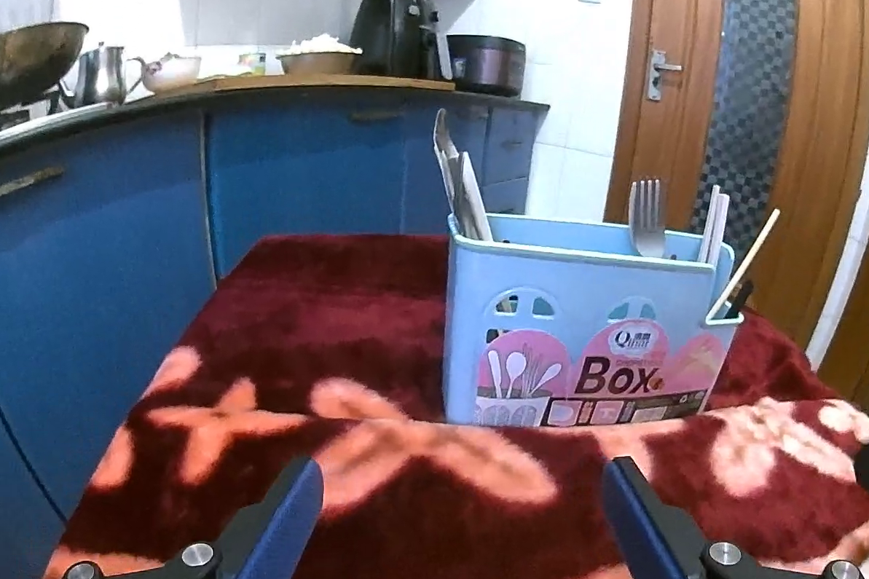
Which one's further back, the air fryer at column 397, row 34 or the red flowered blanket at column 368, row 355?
The air fryer.
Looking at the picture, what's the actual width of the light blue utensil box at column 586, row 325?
4.9 inches.
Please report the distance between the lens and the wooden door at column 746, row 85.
41.4 inches.
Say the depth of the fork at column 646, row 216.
10.4 inches.
